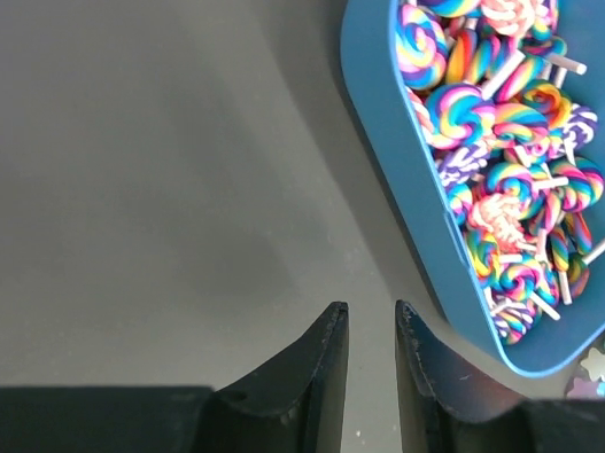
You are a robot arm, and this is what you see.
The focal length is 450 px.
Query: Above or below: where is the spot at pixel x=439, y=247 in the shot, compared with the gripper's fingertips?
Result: Above.
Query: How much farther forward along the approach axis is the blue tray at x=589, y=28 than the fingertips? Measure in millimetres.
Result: 105 mm.
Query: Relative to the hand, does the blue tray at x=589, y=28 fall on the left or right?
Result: Right.
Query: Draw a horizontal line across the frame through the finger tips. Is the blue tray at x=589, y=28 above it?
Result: Yes.
